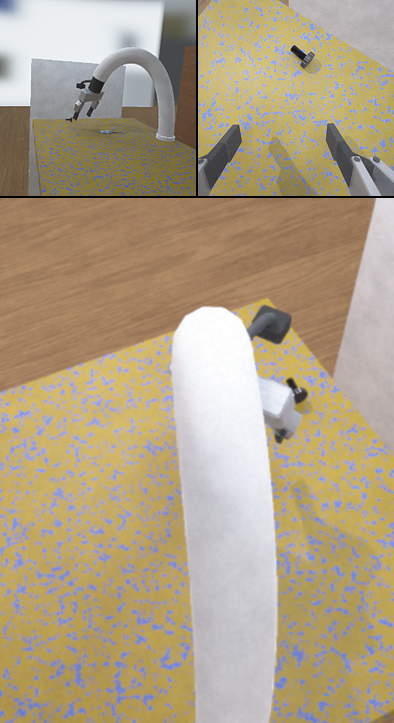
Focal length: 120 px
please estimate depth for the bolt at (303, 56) 7.8 inches
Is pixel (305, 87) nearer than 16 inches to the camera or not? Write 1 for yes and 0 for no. 1
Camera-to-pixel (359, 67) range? 8.7 inches
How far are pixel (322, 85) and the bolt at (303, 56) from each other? 2.3 inches
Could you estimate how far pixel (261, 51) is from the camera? 8.5 inches
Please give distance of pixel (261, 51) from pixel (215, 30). 3.7 inches
